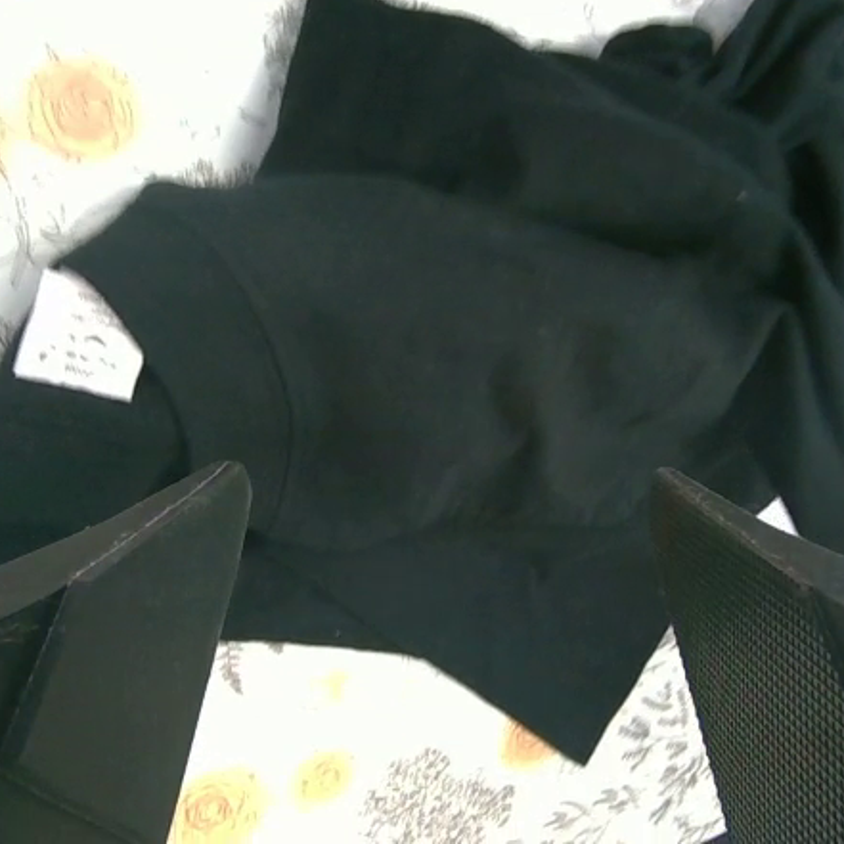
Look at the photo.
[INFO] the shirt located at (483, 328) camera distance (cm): 22
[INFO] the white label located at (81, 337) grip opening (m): 0.03
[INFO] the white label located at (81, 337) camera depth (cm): 18
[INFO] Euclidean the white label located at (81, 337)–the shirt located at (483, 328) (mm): 106
